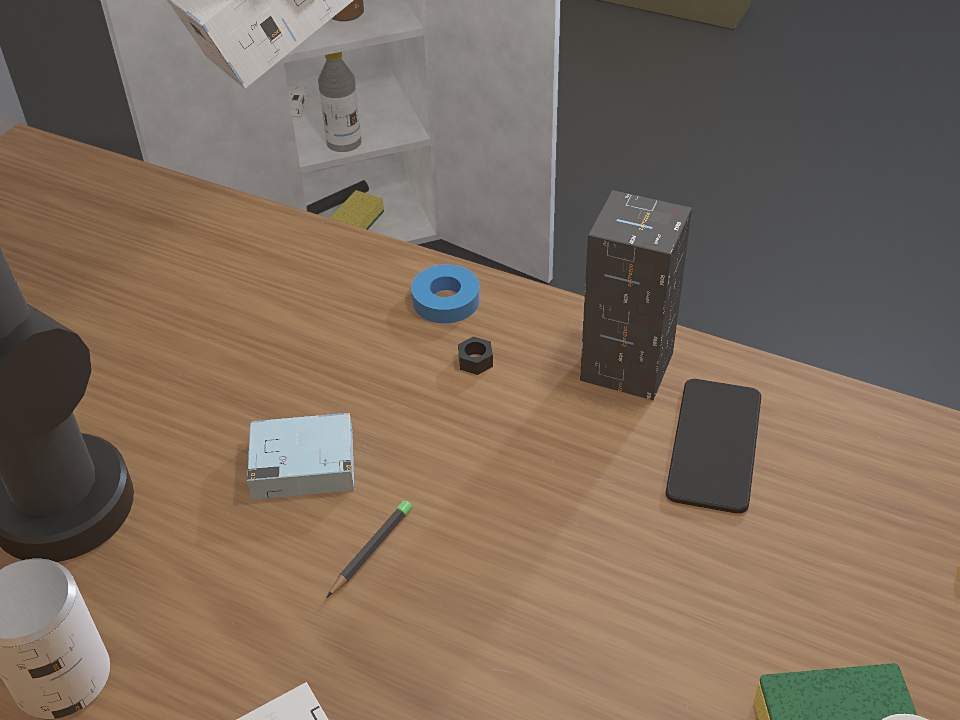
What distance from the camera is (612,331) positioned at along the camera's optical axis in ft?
3.514

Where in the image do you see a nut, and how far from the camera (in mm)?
(472, 349), 1156 mm

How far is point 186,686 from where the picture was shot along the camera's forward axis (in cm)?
91.0

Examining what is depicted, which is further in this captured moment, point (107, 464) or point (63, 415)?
point (107, 464)

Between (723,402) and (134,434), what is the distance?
547mm

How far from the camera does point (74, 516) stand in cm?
98.6

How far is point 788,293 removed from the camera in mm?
2217

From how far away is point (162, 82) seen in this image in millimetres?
1912

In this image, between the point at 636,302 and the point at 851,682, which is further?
the point at 636,302

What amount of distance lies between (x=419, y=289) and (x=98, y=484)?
373 mm

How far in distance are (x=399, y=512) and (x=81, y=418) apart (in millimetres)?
330

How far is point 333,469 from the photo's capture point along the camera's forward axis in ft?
3.364

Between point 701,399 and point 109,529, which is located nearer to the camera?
point 109,529

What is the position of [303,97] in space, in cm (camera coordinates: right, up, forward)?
(-33.5, 49.8, 224.4)

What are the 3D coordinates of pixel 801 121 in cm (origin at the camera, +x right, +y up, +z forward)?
(71.2, 52.8, 261.7)

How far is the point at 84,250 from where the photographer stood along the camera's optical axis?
128.9cm

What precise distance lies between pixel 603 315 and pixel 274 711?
452mm

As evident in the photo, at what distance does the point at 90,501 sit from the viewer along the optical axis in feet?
3.270
